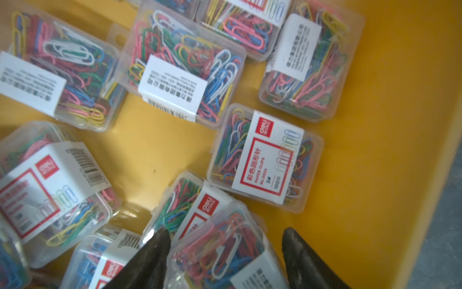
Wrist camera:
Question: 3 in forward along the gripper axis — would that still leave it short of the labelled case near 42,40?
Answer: no

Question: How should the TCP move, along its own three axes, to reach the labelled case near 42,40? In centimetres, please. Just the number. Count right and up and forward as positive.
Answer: [-10.6, 9.6, 4.3]

